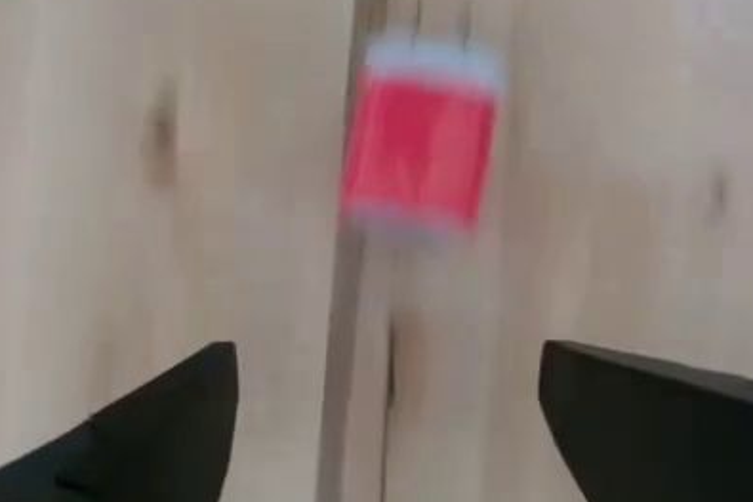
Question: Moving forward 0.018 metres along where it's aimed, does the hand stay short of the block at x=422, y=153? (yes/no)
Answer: Yes.

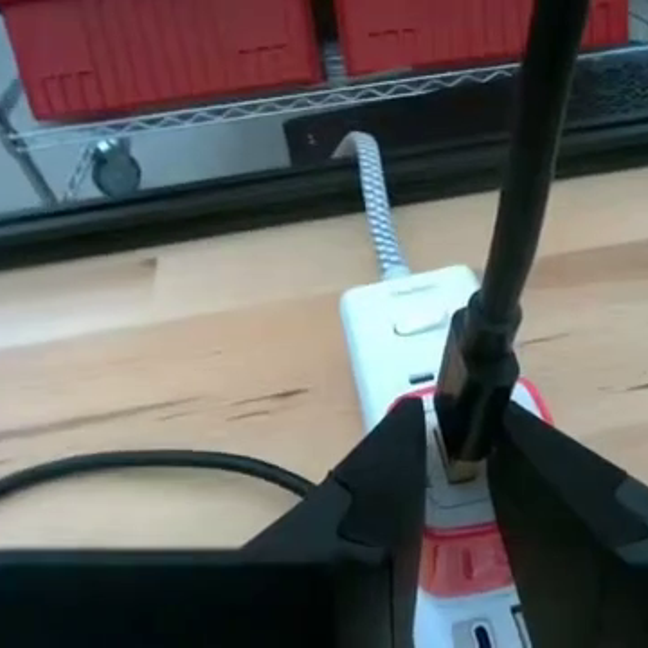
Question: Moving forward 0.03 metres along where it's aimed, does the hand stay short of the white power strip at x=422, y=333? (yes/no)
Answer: Yes.

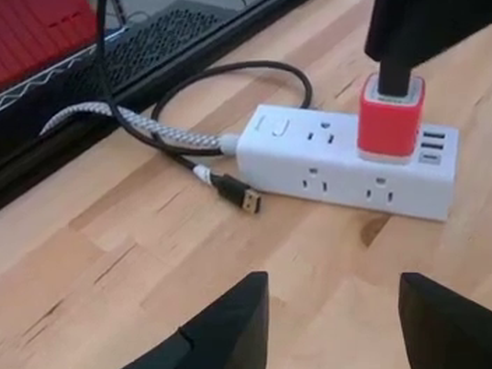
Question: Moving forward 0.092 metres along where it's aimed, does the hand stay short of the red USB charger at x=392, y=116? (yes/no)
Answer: Yes.

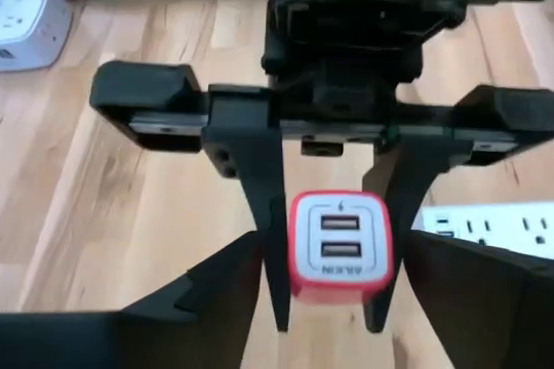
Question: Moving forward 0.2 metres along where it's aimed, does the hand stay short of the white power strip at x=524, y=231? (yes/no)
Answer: No.

